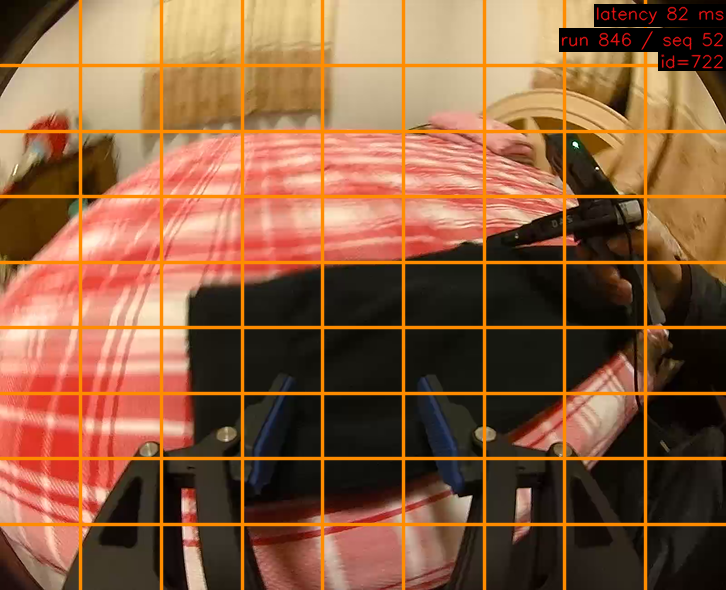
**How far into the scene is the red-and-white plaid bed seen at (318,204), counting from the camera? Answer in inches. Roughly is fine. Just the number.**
14

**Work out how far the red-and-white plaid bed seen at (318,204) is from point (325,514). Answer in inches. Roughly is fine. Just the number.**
14

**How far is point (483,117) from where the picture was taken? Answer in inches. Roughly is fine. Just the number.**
47

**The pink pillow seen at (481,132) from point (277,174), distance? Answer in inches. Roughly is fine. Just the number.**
48

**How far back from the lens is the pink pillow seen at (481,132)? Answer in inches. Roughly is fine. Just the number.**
44

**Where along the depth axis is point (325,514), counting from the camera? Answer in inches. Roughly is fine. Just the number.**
4

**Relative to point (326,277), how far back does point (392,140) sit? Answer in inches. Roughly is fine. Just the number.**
33

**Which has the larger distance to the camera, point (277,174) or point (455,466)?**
point (277,174)

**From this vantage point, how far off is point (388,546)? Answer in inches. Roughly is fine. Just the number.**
3

